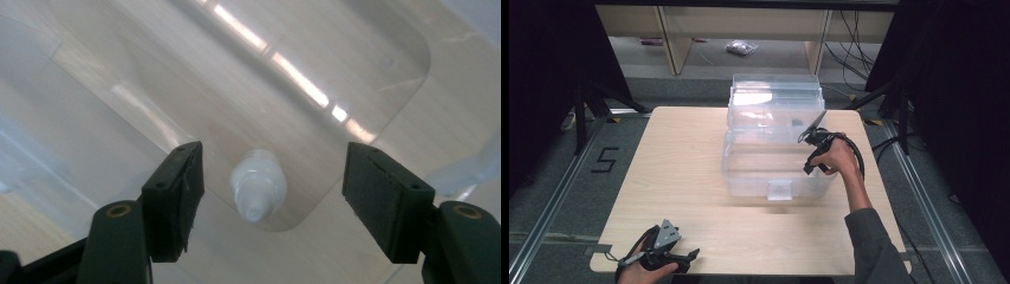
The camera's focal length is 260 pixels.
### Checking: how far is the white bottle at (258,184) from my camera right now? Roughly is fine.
~122 millimeters

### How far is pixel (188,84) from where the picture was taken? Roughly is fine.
~182 millimeters

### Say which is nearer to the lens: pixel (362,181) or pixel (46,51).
Pixel (362,181)

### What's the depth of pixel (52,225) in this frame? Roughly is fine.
~194 millimeters

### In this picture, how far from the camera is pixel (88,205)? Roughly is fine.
~192 millimeters

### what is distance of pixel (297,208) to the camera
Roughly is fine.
~187 millimeters

